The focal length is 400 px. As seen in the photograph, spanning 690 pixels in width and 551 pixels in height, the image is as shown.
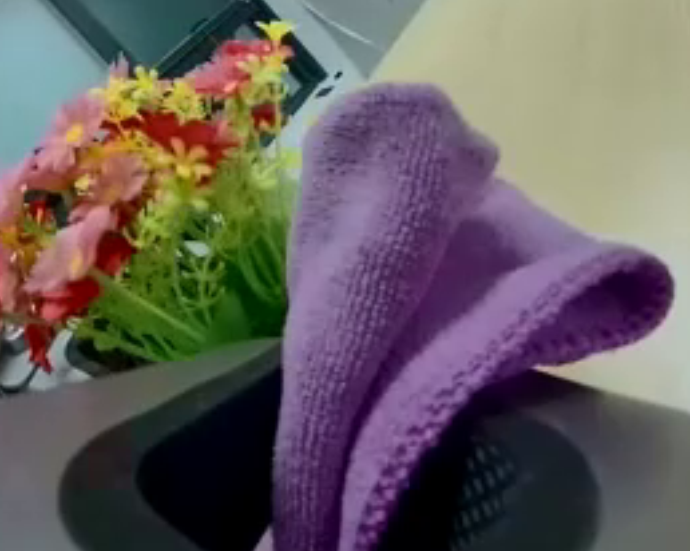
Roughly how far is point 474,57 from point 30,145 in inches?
85.84

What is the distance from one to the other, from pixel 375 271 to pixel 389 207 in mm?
13

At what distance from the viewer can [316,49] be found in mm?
2318

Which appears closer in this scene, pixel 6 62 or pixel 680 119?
pixel 680 119

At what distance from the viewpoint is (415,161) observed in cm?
7.9

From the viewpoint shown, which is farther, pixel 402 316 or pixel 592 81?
pixel 592 81

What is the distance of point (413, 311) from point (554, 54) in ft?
1.112

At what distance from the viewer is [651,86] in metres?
0.211

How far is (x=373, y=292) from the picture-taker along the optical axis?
8.3 centimetres

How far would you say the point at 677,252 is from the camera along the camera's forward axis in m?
0.163

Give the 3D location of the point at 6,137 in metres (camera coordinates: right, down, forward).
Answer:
(-1.702, -0.566, 1.588)

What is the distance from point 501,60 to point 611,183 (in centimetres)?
22.4

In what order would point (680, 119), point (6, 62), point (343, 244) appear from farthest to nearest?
point (6, 62), point (680, 119), point (343, 244)

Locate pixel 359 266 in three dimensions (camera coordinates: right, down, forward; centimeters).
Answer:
(0.3, -0.2, 8.2)

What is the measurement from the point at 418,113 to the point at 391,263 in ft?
0.102

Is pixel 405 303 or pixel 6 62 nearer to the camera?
pixel 405 303

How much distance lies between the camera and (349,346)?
0.280ft

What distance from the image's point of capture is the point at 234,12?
2.125 m

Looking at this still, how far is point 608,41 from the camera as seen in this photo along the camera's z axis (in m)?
0.258

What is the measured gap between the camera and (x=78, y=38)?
5.531 ft

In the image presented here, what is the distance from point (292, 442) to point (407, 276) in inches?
1.76

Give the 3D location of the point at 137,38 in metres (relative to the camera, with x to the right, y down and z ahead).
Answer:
(-1.202, -1.268, 1.855)

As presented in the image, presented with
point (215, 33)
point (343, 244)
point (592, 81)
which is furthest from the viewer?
point (215, 33)
